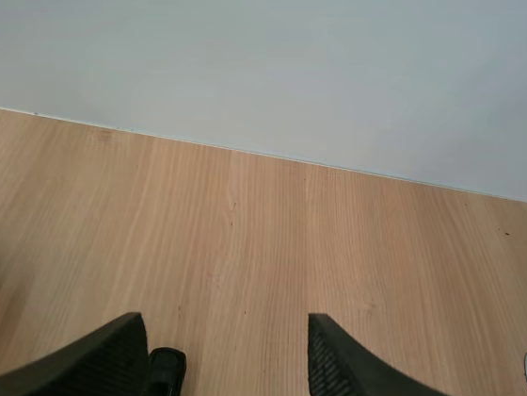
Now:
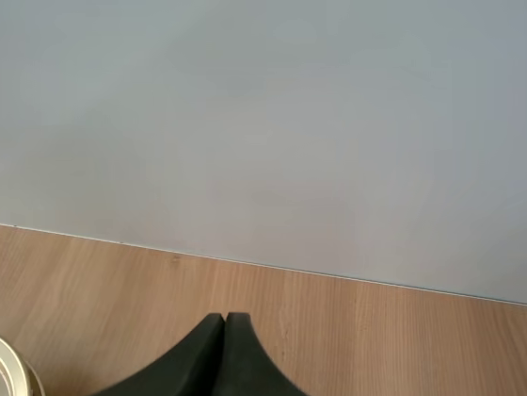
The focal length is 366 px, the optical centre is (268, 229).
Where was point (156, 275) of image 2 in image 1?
[81, 148]
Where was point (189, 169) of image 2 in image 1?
out of view
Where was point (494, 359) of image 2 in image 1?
[436, 232]
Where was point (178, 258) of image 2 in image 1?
[108, 133]
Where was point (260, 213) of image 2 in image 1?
[209, 56]
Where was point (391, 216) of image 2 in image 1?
[348, 59]
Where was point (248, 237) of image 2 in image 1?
[193, 98]
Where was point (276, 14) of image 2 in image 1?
out of view
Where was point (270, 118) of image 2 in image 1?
out of view
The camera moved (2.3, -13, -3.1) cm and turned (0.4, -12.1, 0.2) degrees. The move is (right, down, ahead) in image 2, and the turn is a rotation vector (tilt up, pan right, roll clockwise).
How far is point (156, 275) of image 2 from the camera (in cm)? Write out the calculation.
Match in image 1: (81, 148)
Lens distortion: small
Corrected for the turn = (81, 148) rotated by (-0.4, 12.1, -0.2) degrees = (170, 157)
Parallax in y = 157 - 275 = -118 px
Pixels from centre = 157 - 229 = -72 px
Depth = (focal length * move down - pixels from centre * move ahead) / parallax = (366 * (-13) - (-72) * (-3.1)) / (-118) = (-4758 - 223.2) / (-118) = -4981.2 / (-118) = 42.2 cm
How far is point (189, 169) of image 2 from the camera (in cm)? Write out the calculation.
Match in image 1: out of view, so can't triangulate
Estimated depth ~ 30.8 cm
